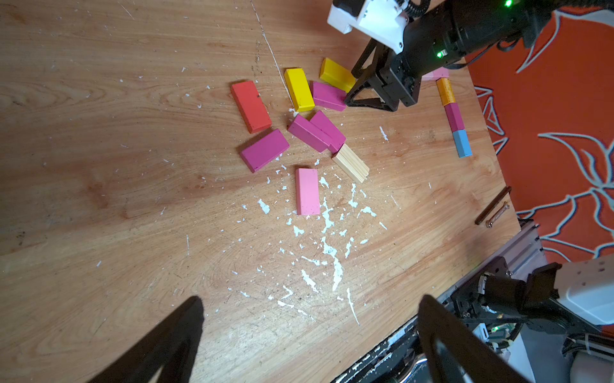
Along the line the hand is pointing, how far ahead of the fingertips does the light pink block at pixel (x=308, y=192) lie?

about 19 cm

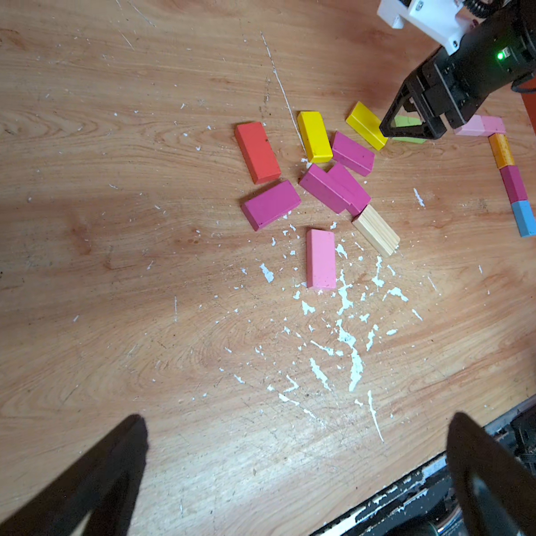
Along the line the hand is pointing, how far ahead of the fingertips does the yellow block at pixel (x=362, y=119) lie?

about 37 cm

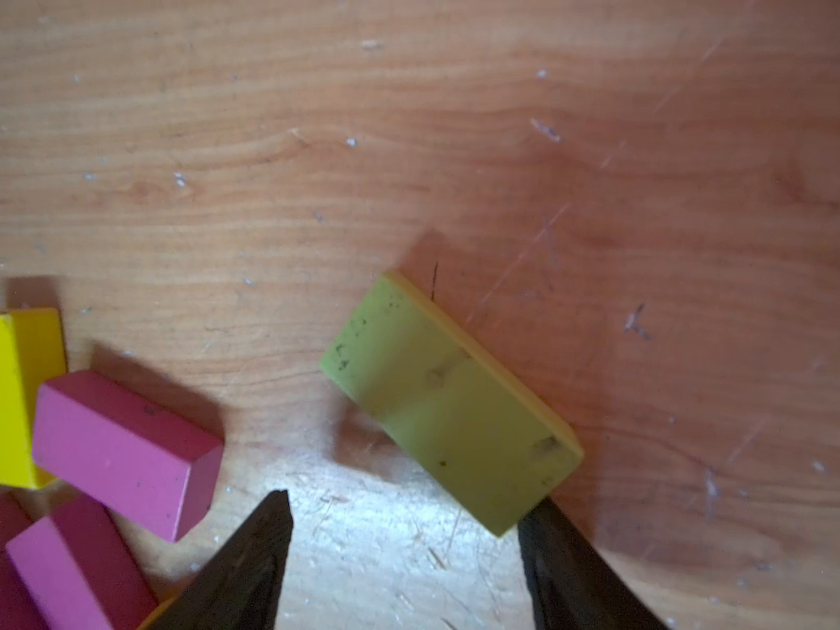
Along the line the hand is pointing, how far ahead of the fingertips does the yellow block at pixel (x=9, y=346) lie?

about 4 cm

